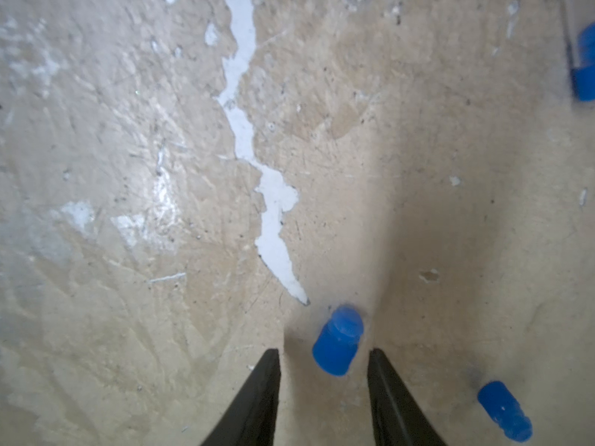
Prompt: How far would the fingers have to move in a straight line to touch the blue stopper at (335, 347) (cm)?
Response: 0.7 cm.

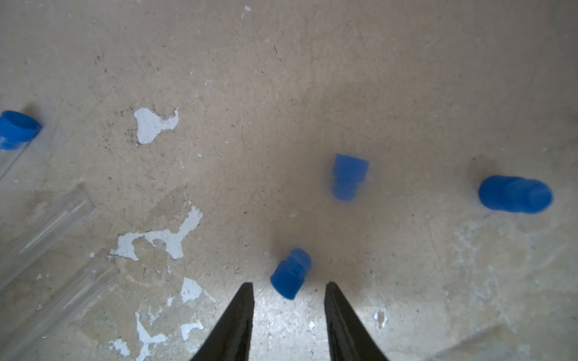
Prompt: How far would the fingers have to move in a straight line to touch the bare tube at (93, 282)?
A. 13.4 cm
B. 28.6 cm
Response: A

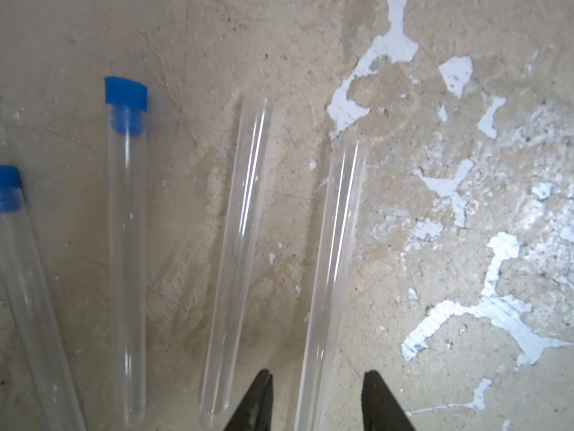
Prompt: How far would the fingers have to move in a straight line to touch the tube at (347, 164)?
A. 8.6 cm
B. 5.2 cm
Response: A

